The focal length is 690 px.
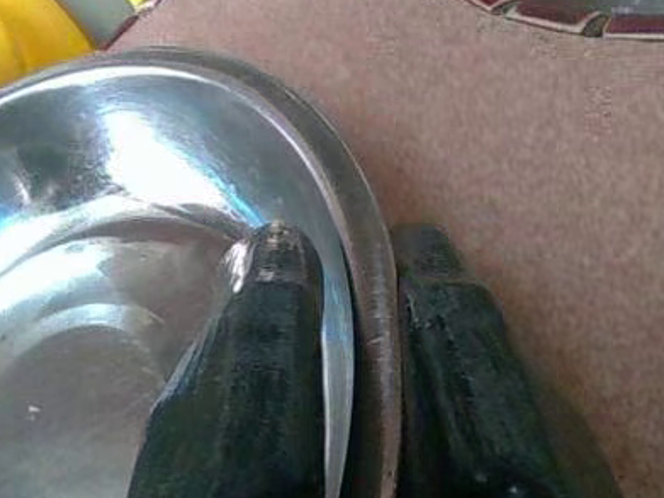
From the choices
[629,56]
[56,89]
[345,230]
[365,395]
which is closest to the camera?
[365,395]

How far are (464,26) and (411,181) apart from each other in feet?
0.141

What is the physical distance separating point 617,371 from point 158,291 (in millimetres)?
94

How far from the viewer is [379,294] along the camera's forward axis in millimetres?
88

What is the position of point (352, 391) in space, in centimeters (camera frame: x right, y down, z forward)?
(0.2, 1.6, 7.9)

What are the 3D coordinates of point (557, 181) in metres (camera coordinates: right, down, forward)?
(0.039, -0.012, 0.120)

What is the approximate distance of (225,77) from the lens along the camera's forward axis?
0.133 m

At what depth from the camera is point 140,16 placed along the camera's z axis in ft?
0.644

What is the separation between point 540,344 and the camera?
0.105m

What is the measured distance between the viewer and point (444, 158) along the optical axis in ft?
0.424

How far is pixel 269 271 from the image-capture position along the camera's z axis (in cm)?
8.3

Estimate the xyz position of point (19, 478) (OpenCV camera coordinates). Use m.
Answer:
(-0.065, 0.047, 0.138)

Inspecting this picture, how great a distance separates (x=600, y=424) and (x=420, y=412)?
3.9cm

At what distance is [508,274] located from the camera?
0.113 m

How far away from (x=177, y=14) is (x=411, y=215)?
0.105 m

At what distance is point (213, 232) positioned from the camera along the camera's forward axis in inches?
5.88

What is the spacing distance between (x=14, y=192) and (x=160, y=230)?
41mm

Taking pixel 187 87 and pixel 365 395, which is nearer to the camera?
pixel 365 395

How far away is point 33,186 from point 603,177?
128mm

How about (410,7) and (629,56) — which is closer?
(629,56)

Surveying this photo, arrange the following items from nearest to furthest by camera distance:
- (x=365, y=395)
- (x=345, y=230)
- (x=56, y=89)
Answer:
(x=365, y=395), (x=345, y=230), (x=56, y=89)

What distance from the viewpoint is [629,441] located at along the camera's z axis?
9.5cm

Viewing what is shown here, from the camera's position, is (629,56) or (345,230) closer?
(345,230)
